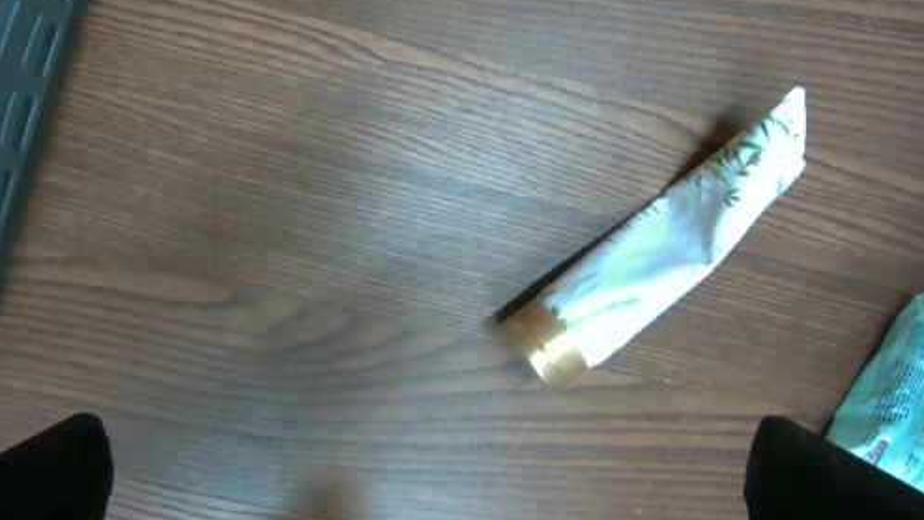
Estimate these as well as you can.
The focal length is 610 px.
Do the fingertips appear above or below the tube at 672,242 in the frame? The fingertips appear below the tube at 672,242 in the frame.
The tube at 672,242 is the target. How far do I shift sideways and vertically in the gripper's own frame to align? Move 14.2 centimeters to the right and 8.2 centimeters down.
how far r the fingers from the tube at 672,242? Looks like 28.7 centimeters.
